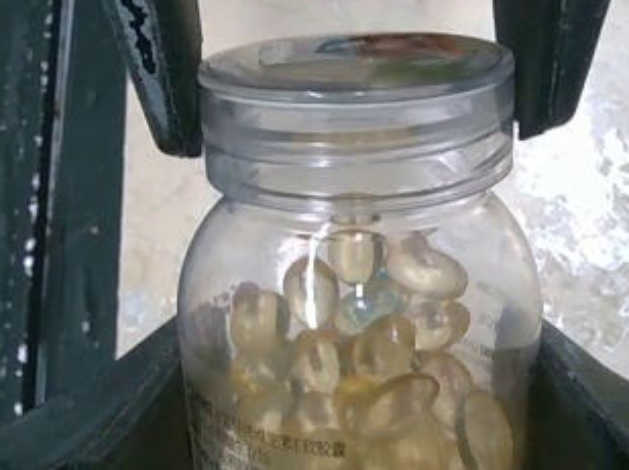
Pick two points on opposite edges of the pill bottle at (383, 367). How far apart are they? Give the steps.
Actual size: about 4.5 cm
Opposite edges: (184, 367), (530, 367)
Size in pixels = 530 - 184 = 346 px
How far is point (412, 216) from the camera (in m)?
0.091
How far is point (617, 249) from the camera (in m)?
0.324
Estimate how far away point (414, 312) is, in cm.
9.3
